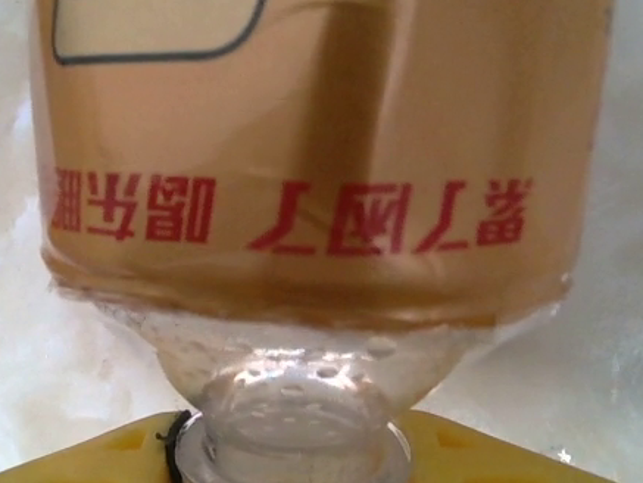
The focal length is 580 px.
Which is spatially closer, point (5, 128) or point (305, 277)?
point (305, 277)

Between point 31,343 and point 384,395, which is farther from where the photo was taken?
point 31,343

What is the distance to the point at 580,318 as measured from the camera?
103 millimetres

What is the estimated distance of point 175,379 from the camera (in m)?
0.072

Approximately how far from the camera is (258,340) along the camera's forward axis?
61mm

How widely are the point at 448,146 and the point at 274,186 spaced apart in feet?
0.056

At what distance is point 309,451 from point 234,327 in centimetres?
2.1

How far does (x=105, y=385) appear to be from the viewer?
0.131m

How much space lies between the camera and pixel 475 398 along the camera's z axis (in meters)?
0.110

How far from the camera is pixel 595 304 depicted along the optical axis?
0.102 meters

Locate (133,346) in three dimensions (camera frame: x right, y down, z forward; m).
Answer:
(-0.042, 0.023, 0.127)

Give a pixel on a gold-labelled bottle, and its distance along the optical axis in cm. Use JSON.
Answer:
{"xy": [317, 86], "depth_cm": 5.2}

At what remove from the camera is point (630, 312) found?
0.101m

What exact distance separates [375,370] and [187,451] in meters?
0.029

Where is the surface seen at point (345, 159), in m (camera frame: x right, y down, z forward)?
(0.002, -0.008, 0.054)

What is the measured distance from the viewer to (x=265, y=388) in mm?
68

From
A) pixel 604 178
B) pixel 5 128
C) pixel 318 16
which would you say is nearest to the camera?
pixel 318 16
